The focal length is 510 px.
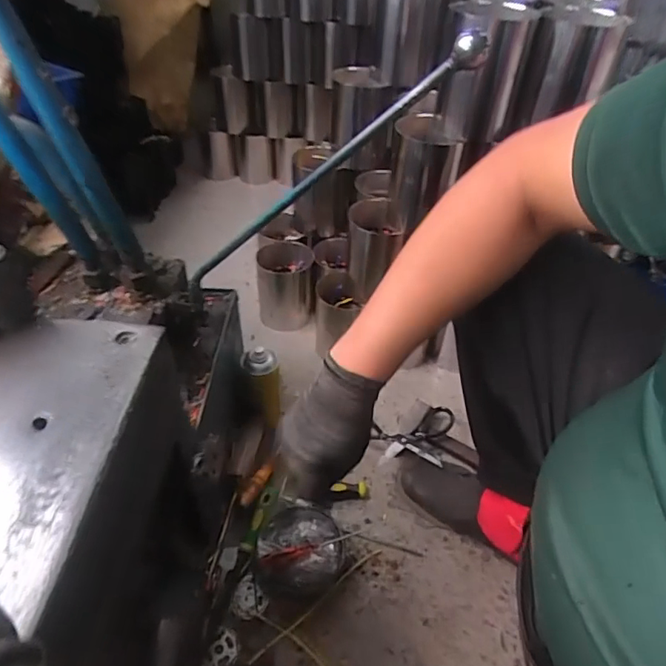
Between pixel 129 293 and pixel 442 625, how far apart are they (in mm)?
612

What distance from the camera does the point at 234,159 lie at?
1593 millimetres

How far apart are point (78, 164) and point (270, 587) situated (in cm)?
59.4

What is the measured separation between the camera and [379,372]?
0.487 m

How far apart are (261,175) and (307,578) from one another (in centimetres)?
125.8

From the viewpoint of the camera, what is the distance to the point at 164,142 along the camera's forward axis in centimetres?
146.4

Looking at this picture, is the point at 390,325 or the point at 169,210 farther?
the point at 169,210

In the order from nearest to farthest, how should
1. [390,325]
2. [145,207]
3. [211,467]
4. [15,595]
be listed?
[15,595] → [390,325] → [211,467] → [145,207]

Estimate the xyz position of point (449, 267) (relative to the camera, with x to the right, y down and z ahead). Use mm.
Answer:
(103, -58, 448)

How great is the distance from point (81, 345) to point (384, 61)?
76.7 centimetres

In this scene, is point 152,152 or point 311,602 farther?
point 152,152

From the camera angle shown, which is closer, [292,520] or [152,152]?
[292,520]

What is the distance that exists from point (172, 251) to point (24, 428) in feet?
3.871

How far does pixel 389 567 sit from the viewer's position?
76.2 cm

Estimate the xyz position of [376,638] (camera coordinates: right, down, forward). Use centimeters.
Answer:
(5.9, 40.9, 69.1)

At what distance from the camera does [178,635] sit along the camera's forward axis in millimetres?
616

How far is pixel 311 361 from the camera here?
1.108 meters

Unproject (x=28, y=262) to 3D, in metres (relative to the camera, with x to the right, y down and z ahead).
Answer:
(-0.421, -0.098, 0.705)

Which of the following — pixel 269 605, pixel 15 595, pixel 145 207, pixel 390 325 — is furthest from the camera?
pixel 145 207

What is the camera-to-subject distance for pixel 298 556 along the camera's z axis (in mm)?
712

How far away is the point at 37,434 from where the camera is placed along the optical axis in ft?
1.294

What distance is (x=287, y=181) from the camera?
1671mm

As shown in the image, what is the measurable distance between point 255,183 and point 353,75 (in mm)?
693
